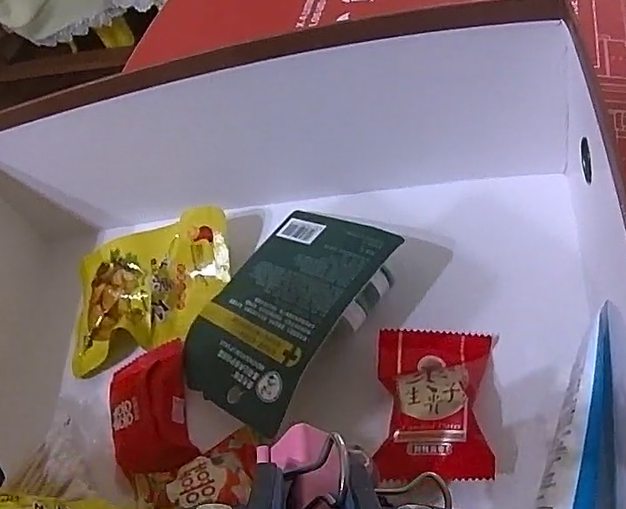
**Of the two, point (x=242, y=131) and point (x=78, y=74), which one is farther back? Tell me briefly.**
The farther one is point (x=78, y=74).

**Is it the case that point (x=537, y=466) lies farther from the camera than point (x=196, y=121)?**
No.

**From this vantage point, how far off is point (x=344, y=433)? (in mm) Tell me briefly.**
Roughly 276 mm from the viewpoint.

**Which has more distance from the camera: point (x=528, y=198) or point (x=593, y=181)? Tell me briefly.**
Point (x=528, y=198) is more distant.

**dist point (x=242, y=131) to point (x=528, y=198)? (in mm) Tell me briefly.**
The distance is about 146 mm.

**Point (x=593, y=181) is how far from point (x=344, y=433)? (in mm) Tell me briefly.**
Around 150 mm, point to point.

